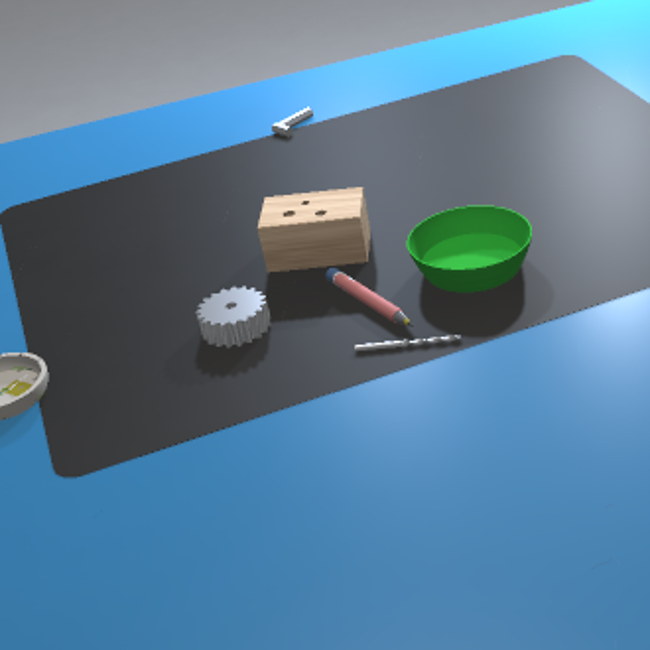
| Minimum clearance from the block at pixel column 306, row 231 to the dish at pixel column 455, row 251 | 1.3 inches |
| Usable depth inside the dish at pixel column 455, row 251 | 0.7 inches |
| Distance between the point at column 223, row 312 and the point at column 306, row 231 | 3.4 inches |
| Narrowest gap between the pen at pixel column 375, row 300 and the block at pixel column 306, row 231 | 0.6 inches |
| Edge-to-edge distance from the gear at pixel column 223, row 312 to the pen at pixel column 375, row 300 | 1.9 inches |
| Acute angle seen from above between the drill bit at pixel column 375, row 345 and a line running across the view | 4° |
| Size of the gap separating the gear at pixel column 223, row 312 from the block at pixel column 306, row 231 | 1.7 inches |
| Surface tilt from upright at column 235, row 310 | 89° |
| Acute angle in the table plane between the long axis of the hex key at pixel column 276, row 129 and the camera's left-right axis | 44° |
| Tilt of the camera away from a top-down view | 57° |
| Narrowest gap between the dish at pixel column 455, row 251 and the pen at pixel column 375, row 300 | 1.2 inches |
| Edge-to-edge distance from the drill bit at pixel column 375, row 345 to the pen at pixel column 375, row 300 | 0.5 inches |
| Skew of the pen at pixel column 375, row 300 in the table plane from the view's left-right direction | 57° |
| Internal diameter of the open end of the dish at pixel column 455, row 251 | 3.1 inches |
